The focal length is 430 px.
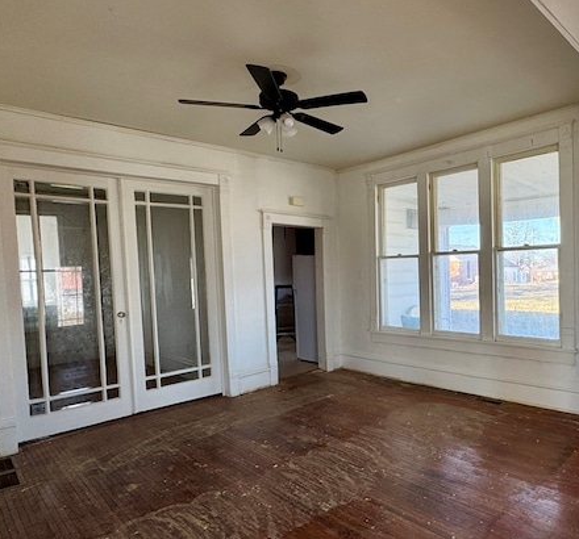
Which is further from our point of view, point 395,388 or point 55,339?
point 395,388

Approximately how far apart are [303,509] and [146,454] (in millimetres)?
1483

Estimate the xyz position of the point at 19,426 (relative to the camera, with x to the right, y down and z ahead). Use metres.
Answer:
(-2.31, 1.34, 3.61)

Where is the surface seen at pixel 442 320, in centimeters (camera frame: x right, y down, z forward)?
(178, 59, 498)

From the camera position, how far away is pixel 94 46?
8.88ft

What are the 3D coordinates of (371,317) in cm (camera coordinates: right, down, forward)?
(108, 64, 566)

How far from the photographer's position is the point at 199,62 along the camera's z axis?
292 cm

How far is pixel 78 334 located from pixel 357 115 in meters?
3.27

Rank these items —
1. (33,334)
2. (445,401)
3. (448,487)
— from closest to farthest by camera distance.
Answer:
(448,487) → (33,334) → (445,401)

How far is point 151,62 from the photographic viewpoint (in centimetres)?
292

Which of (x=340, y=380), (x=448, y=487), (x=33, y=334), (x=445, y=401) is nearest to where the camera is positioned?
(x=448, y=487)

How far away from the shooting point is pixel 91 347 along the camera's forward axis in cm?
405

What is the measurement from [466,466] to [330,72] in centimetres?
297

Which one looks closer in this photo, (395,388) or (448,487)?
(448,487)

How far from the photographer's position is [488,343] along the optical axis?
451cm

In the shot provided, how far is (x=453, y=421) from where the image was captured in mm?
3878

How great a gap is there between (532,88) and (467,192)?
1406 mm

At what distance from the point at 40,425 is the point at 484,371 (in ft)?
14.3

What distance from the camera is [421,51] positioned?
284 centimetres

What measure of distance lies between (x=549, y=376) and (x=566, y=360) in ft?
0.73

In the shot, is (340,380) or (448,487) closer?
(448,487)

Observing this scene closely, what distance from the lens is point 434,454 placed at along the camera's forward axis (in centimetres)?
323

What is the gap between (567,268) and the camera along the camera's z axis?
13.1 ft
